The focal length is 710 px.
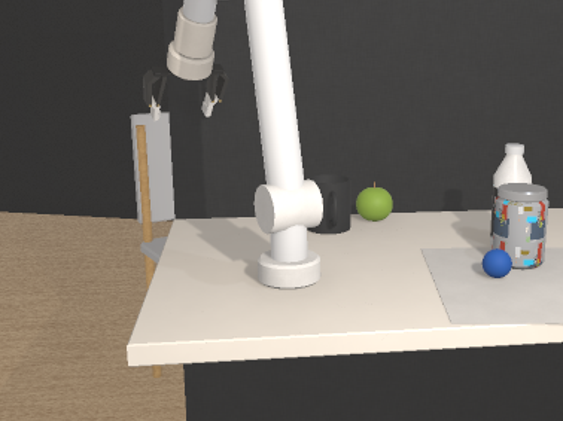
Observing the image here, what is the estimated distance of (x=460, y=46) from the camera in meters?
1.424

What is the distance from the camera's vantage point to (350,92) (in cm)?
143.8

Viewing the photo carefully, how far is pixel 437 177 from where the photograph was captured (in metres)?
1.491

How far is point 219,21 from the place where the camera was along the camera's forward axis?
4.569ft

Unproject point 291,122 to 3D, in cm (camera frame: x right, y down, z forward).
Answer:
(1.4, -12.1, 98.3)

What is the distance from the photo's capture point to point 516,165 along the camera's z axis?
1.109 metres

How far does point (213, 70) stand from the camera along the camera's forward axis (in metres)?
1.336

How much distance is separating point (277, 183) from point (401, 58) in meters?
0.576

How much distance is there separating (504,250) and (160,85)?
0.682 metres

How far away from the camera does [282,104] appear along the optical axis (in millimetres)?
977

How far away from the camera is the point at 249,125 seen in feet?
4.743

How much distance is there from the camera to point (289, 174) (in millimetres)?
979

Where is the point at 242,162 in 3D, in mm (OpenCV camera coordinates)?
(-79, -97, 1464)

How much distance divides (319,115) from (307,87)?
2.43 inches

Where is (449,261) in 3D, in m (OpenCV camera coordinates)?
(0.261, 0.079, 1.090)
